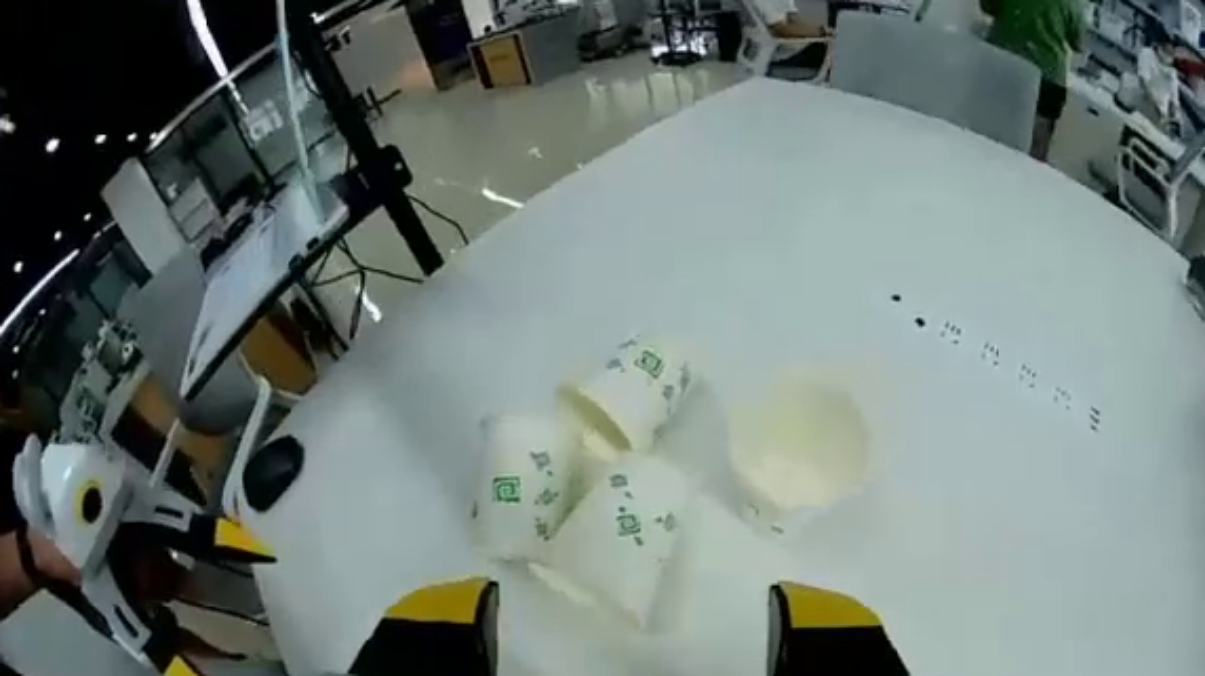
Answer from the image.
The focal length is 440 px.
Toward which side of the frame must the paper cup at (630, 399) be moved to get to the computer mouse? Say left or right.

Left

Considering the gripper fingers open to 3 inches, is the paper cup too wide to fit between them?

Nope

